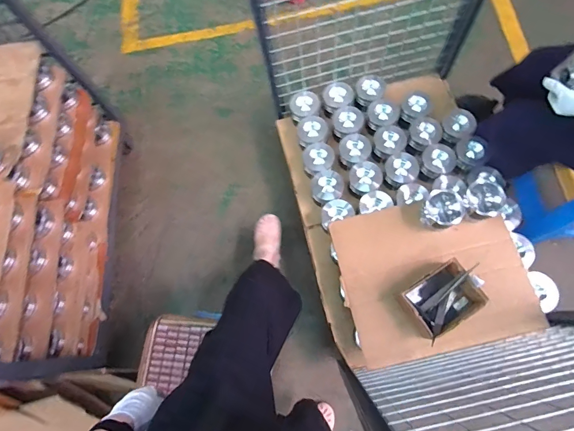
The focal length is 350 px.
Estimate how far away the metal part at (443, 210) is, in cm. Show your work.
Endpoints: (421, 211), (466, 211)
True span ≈ 14.4 cm
Apparent span = 466 − 421 = 45 px
Distance = focal length × true span ÷ apparent span = 350 × 14.4 ÷ 45 = 112.0 cm
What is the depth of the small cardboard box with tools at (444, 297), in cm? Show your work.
Endpoints: (410, 312), (479, 263)
True span ≈ 24.8 cm
Apparent span = √((479 − 410)² + (312 − 263)²) = 85 px
Distance = focal length × true span ÷ apparent span = 350 × 24.8 ÷ 85 = 102.1 cm
